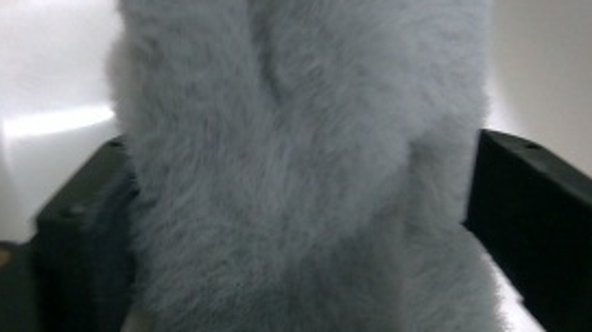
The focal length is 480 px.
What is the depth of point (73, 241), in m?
0.068
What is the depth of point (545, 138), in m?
0.194
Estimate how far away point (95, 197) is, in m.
0.074
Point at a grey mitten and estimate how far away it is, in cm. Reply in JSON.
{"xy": [304, 121], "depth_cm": 8.2}
